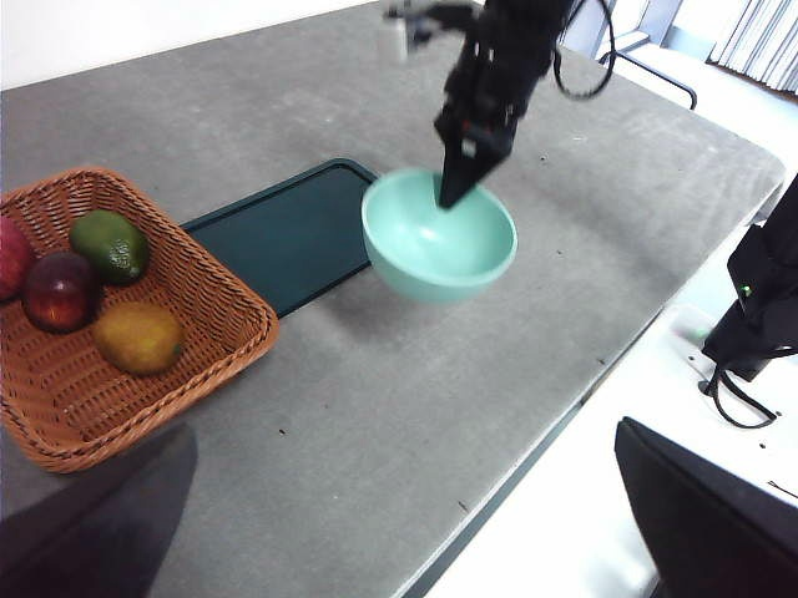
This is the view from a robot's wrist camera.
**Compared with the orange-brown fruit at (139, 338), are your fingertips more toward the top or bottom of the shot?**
The fingertips are nearer the bottom of the shot than the orange-brown fruit at (139, 338).

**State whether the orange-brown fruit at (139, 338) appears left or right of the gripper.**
To line up with the orange-brown fruit at (139, 338), the gripper must shift left.

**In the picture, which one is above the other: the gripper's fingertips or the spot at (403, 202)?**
The spot at (403, 202) appears above the gripper's fingertips in the picture.

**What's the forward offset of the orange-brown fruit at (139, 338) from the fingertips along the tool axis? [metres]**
The orange-brown fruit at (139, 338) lies ahead of the gripper tips, along the gripper axis, by 0.301 m.

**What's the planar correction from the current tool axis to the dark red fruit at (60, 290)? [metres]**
The in-plane displacement from the gripper axis to the dark red fruit at (60, 290) amounts to 0.281 m to the left and 0.083 m down.

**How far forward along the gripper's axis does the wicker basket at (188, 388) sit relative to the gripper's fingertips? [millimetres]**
The remaining forward travel before the fingers are even with the wicker basket at (188, 388) is 260 mm.

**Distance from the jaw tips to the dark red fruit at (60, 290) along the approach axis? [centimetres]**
The gripper's remaining advance to be level with the dark red fruit at (60, 290) is 32.7 cm.

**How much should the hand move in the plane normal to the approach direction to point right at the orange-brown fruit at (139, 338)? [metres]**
To line the gripper up with the orange-brown fruit at (139, 338) in its own frame, it should move 0.211 m to the left and 0.113 m down.

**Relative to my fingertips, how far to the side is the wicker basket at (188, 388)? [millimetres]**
The lateral move that lines the hand up with the wicker basket at (188, 388) is 161 mm to the left.

